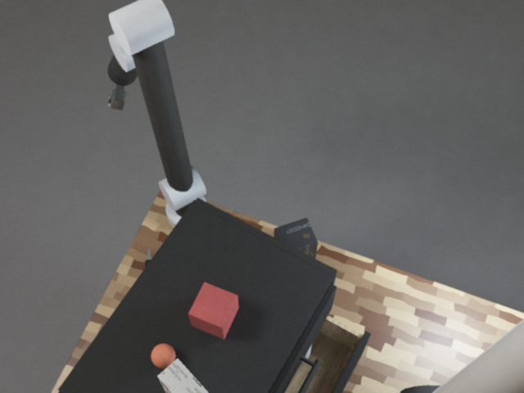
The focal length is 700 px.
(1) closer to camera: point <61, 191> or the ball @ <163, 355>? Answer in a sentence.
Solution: Of point <61, 191> and the ball @ <163, 355>, the lower depth value goes to the ball @ <163, 355>.
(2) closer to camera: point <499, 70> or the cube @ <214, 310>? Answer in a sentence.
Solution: Of point <499, 70> and the cube @ <214, 310>, the lower depth value goes to the cube @ <214, 310>.
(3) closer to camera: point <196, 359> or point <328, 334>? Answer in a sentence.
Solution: Of point <196, 359> and point <328, 334>, the lower depth value goes to point <196, 359>.
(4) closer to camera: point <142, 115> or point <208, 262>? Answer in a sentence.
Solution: Of point <142, 115> and point <208, 262>, the lower depth value goes to point <208, 262>.
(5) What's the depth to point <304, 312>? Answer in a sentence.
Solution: Measured from the camera, point <304, 312> is 1.19 metres away.
